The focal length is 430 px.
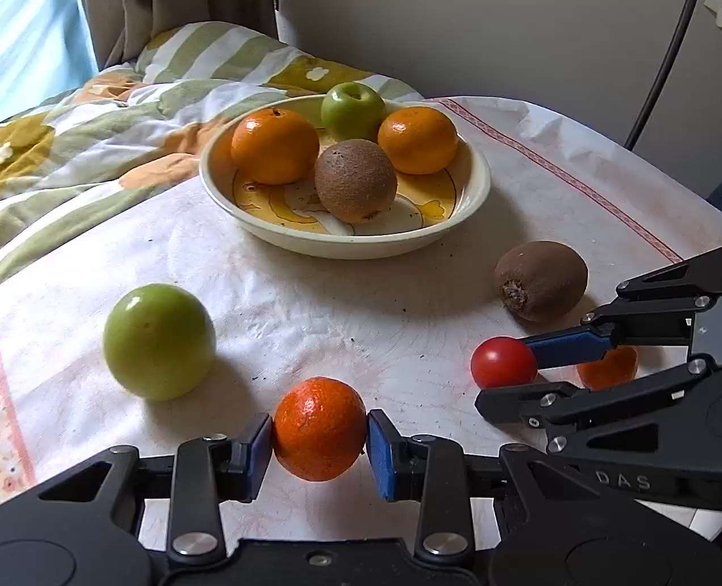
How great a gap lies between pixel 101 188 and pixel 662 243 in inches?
28.78

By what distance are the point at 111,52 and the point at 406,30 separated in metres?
0.843

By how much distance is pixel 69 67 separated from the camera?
3.248 feet

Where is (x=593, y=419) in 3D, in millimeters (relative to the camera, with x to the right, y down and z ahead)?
(84, 43, 130)

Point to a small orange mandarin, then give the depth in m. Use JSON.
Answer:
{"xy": [319, 428], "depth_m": 0.131}

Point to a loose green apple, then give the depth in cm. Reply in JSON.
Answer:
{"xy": [159, 342], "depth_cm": 16.2}

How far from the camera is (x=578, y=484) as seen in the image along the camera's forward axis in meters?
0.079

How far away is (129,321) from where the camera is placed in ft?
0.518

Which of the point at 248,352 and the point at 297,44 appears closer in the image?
the point at 248,352

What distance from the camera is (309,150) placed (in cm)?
27.8

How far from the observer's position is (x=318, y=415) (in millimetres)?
133

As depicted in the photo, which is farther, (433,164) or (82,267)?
(433,164)

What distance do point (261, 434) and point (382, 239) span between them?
0.128m

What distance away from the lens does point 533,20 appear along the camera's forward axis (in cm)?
69.9

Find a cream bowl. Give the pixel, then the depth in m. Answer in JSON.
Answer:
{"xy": [344, 250], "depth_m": 0.227}

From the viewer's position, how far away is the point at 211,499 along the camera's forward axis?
72mm

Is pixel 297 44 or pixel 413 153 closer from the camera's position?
pixel 413 153

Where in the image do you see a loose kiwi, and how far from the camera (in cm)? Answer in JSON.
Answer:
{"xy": [540, 280], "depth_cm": 21.8}

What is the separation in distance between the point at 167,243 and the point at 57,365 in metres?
0.108

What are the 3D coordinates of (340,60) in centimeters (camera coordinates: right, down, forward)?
(-4.6, -71.5, 115.9)

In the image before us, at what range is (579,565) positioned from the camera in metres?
0.050

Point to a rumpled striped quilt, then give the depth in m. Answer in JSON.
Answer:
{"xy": [14, 176], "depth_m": 0.574}
